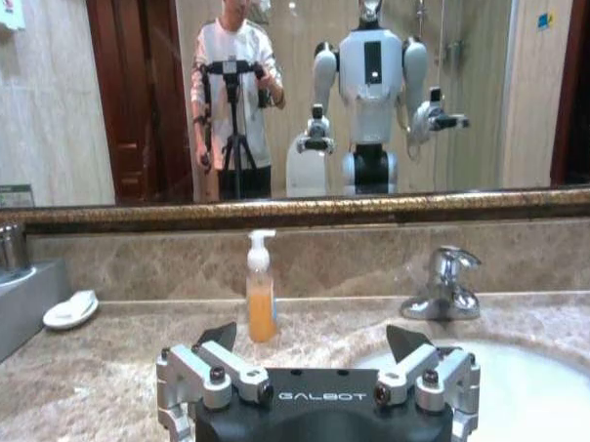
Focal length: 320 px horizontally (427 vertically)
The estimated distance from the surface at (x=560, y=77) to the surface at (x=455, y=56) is 98 centimeters.
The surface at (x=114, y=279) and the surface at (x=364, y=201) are 54 centimeters apart.
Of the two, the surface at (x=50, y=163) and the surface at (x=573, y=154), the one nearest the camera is the surface at (x=50, y=163).
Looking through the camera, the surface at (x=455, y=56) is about 251 centimeters away.
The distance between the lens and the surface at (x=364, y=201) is 61 centimeters.
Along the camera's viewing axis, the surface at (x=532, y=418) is 42 centimeters out.
